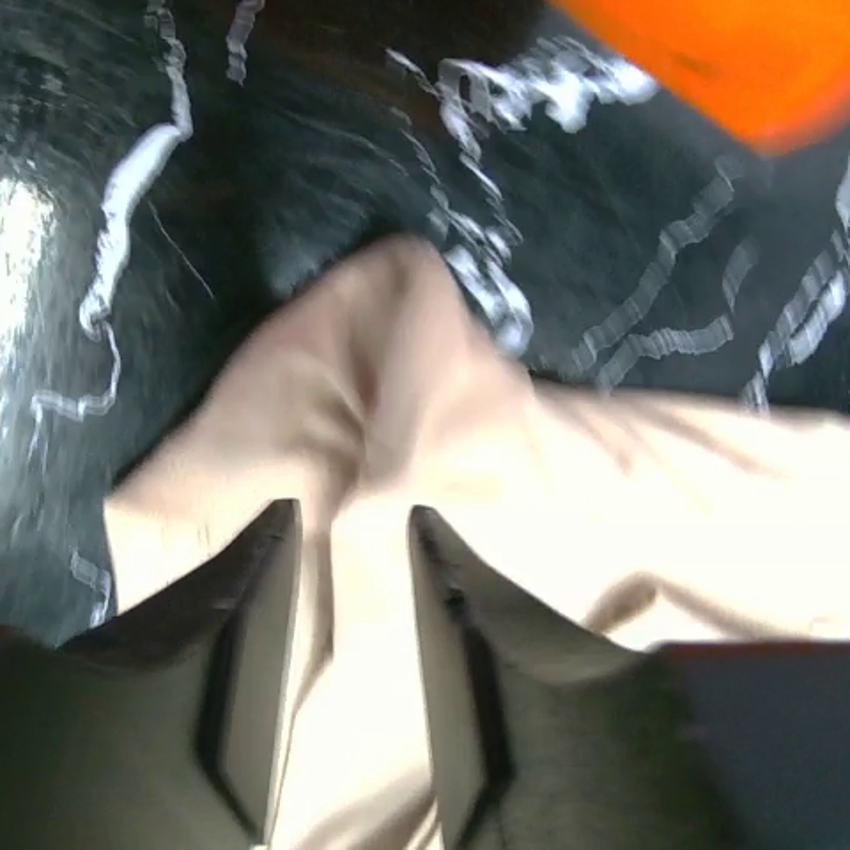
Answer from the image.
**Does steering the gripper right carry it toward the orange t-shirt near <781, 71>? Reply YES or NO.**
YES

**hey, quick one: if someone slid the orange t-shirt near <781, 71> over to the tan cloth near <369, 406>, would it be getting closer to the camera or farther from it?**
farther

**In the wrist camera image, does the orange t-shirt near <781, 71> need to be moved right or left to be at the tan cloth near <369, 406>?**
left

